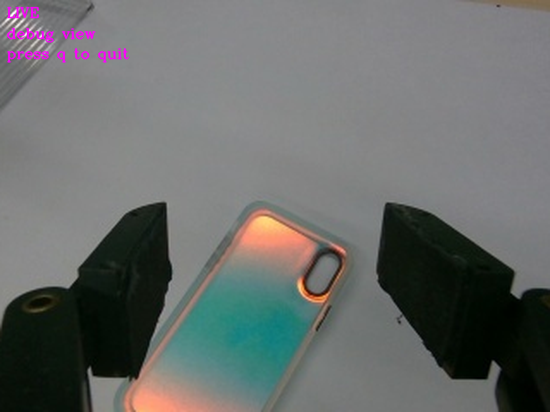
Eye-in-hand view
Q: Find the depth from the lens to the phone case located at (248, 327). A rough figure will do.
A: 8 inches
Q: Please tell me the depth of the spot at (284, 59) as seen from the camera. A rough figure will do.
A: 12 inches
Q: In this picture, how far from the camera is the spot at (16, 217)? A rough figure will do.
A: 10 inches
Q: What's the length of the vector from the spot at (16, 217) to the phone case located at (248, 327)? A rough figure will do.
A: 8 inches
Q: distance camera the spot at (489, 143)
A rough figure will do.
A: 10 inches
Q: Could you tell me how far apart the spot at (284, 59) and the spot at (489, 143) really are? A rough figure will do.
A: 6 inches
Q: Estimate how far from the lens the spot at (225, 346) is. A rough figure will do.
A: 8 inches
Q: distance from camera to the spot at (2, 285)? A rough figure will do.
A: 9 inches
